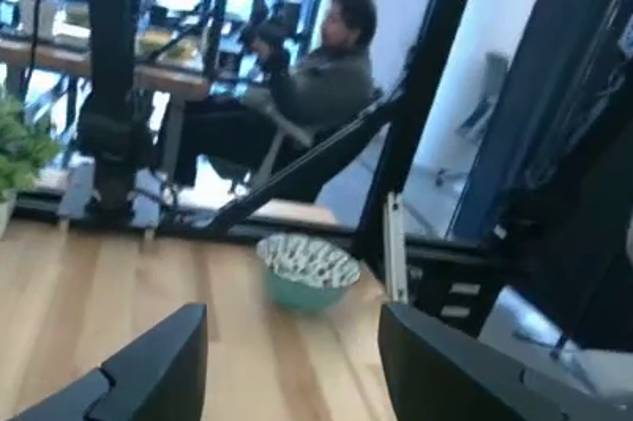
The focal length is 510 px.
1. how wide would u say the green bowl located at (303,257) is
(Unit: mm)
Around 101 mm.
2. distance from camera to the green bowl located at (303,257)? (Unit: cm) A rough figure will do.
Around 64 cm.
